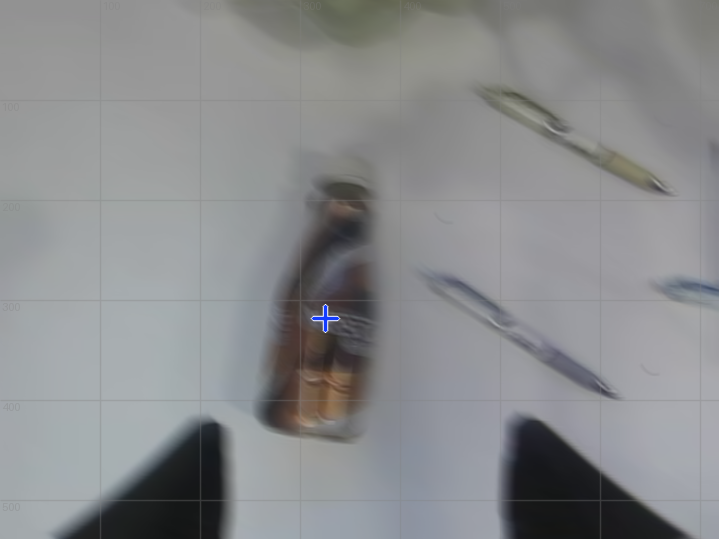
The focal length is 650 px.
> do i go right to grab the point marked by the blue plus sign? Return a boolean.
false
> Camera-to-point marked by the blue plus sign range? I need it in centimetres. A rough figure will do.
35
